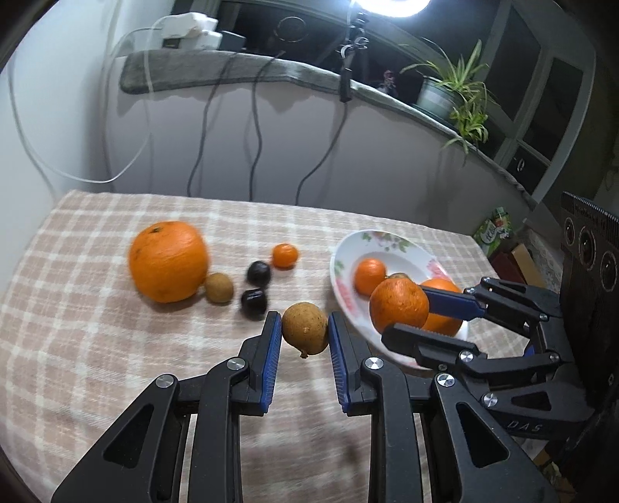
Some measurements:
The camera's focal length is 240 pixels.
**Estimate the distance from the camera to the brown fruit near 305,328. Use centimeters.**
11.5 cm

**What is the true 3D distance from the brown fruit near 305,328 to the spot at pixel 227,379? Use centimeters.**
5.2 cm

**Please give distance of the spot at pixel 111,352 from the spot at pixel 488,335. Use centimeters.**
44.3 cm

